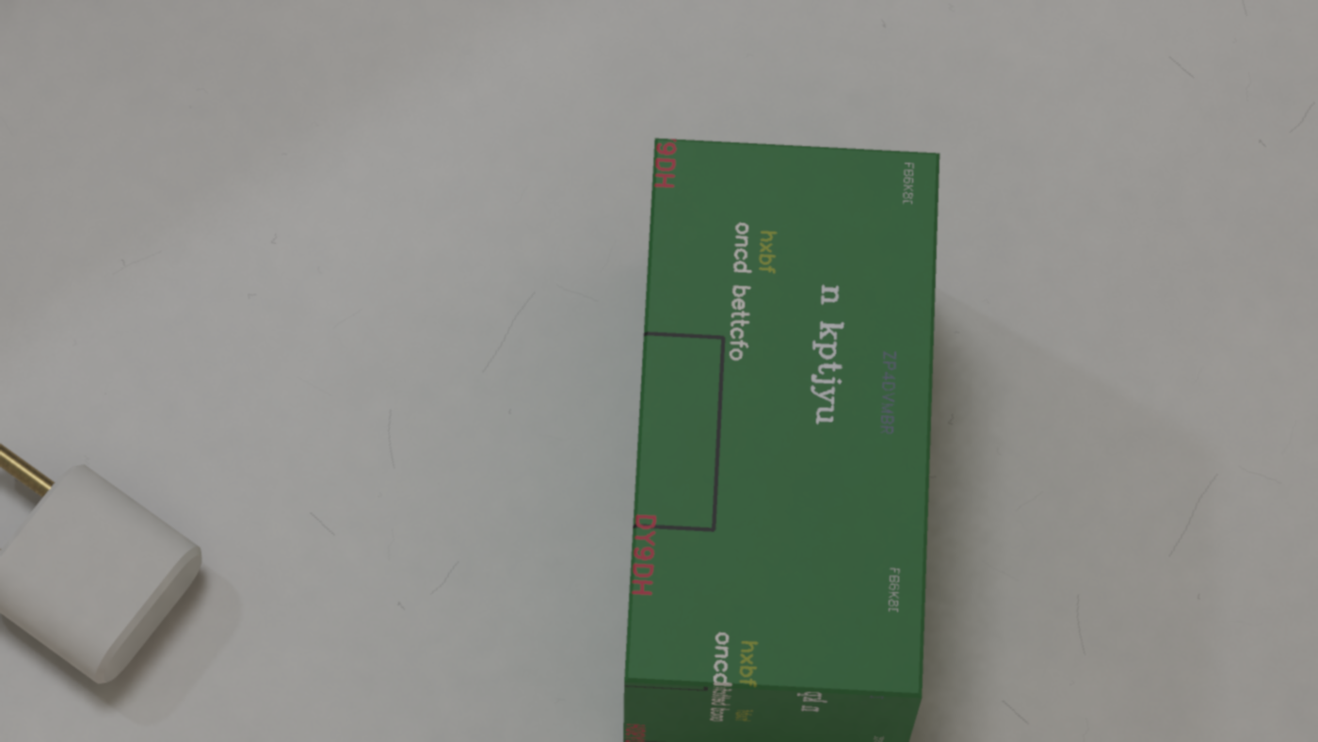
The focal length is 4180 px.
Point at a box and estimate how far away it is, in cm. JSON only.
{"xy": [782, 445], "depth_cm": 85.9}
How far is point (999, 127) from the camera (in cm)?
96.5
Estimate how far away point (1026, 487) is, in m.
0.937
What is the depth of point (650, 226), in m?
0.874
